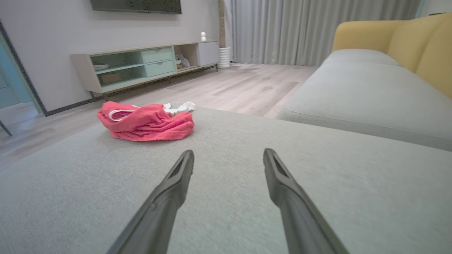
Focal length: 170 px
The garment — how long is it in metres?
0.197m

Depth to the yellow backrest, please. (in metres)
1.392m

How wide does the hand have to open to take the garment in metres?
0.073m

